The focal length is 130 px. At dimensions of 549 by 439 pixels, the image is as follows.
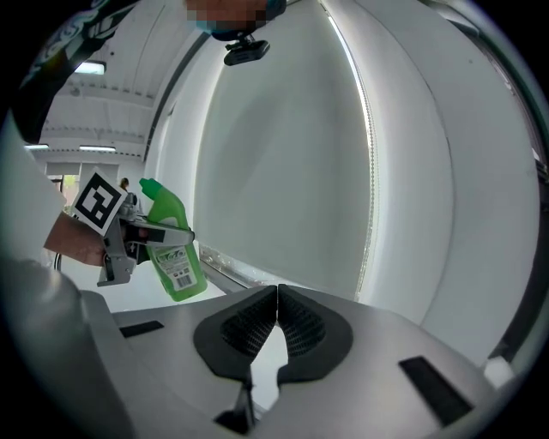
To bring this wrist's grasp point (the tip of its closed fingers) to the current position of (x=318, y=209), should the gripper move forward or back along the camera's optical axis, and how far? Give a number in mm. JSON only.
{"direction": "forward", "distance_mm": 164}

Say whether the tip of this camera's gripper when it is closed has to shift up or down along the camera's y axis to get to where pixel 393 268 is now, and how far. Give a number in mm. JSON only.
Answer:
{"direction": "down", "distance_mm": 39}

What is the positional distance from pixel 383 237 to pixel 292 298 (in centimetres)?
22.4

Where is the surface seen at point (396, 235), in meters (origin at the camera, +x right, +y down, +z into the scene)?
(0.219, 0.027, 0.185)

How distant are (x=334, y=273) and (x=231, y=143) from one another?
54.3cm

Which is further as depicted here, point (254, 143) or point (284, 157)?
point (254, 143)

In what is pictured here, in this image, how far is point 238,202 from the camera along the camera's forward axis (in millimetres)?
422

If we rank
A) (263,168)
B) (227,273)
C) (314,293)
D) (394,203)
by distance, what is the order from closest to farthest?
1. (314,293)
2. (394,203)
3. (263,168)
4. (227,273)

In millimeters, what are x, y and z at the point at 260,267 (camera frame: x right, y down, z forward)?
(-47, 142, 371)

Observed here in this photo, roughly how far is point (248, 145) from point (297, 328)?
0.464 meters

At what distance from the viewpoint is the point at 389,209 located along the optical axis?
0.632ft

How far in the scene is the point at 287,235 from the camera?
1.038 feet

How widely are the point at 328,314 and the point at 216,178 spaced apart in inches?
22.54

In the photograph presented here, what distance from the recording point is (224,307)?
0.069 metres

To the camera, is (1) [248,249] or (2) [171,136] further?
(2) [171,136]

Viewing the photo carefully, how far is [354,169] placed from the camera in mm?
223

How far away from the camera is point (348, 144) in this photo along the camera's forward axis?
0.734 feet

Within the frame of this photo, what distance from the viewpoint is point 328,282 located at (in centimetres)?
25.9

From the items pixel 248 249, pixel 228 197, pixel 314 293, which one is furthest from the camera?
pixel 228 197

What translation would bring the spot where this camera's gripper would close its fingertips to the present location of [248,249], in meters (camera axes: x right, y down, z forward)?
(-0.081, 0.038, 0.294)

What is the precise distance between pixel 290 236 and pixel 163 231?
0.838 ft

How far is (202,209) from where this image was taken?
587 mm

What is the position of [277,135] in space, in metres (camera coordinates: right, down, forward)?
(0.004, -0.237, 0.322)

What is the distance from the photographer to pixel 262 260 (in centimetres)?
36.6

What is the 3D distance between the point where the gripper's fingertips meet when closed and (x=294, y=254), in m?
0.209

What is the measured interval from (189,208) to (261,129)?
59.5 centimetres

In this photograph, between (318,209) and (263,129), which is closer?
(318,209)
